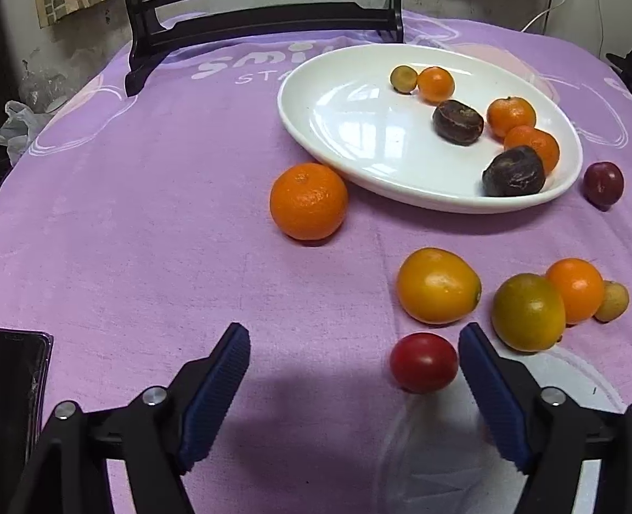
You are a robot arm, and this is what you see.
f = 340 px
Need the farther of the dark red plum located at x=604, y=184 and the dark wooden screen stand located at x=265, y=18 from the camera.
=> the dark wooden screen stand
Need the farther of the red tomato located at x=423, y=362 and the white oval plate located at x=359, y=117 from the camera.
=> the white oval plate
Need the farther of pixel x=185, y=179 and the large orange located at x=308, y=201 from the camera.
=> pixel x=185, y=179
Need the farther of pixel x=500, y=335 and pixel x=592, y=429 from the camera.
=> pixel x=500, y=335
Need the farther of pixel x=233, y=338 and pixel x=358, y=397 from the camera.
=> pixel x=358, y=397
Need the farther of pixel x=588, y=313 and pixel x=559, y=244 from the camera.
=> pixel x=559, y=244
I want to know how far the white oval plate located at x=359, y=117 is from the large orange located at x=308, y=201. Give it in millimeters.
=> about 129 millimetres
Any idea how far the dark red plum located at x=604, y=184 is from the red tomato located at x=423, y=362, in millimeters?
=> about 214 millimetres
